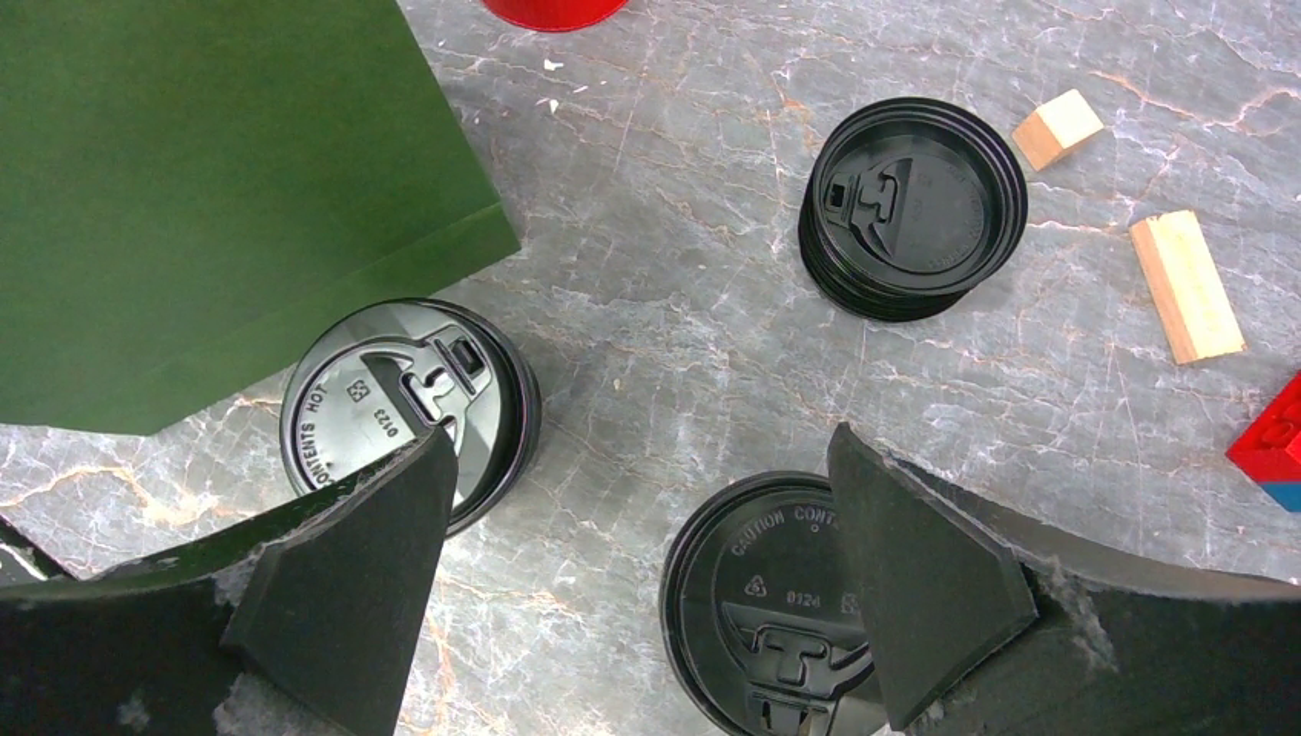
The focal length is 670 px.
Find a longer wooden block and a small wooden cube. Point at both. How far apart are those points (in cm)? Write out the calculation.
Longer wooden block: pixel (1189, 298), depth ≈ 32.2 cm
Small wooden cube: pixel (1059, 126), depth ≈ 33.0 cm
Gap across the image ≈ 10.5 cm
Depth gap = 33.0 - 32.2 = 0.8 cm
Total distance = √(gap across the image² + depth gap²) = √(10.5² + 0.8²) = 10.5 cm
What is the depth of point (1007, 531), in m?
0.088
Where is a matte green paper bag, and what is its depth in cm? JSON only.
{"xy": [246, 187], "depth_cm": 19.2}
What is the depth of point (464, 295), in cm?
34.0
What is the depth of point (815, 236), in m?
0.301
